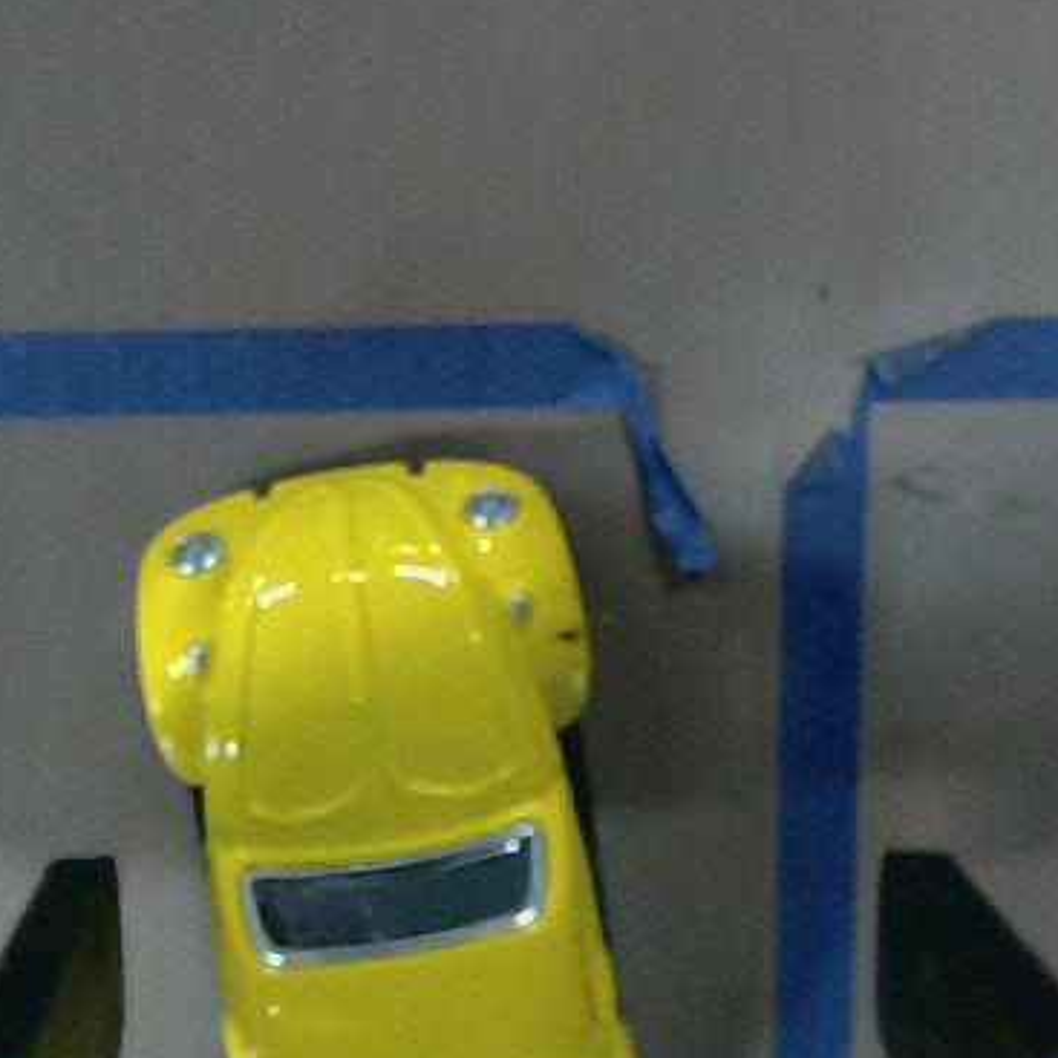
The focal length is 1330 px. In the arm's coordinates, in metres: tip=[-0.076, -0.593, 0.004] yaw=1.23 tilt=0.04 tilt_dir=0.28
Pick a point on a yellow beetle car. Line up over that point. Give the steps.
Yellow beetle car: at (370, 799)
Spot straight below the gripper: (505, 882)
Error right in the image ≈ -0.016 m
Error up in the image ≈ 0.021 m
Image right, in the arm's axes = (cos(yaw), sin(yaw)) = (cos(1.23), sin(1.23)) = (0.334, 0.942)
Image up, in the arm's axes = (-sin(yaw), cos(yaw)) = (-0.942, 0.334)
Move = error right × image right + error up × image up = -0.016 × (0.334, 0.942) + 0.021 × (-0.942, 0.334) = (-0.025, -0.008) m
New position = tip + move = (-0.076, -0.593) + (-0.025, -0.008) = (-0.101, -0.601) m
Length of the move = √((-0.025)² + (-0.008)²) = 0.026 m
Lined up before the move (within 0.02 m)? 0.026 ≥ 0.02, so no
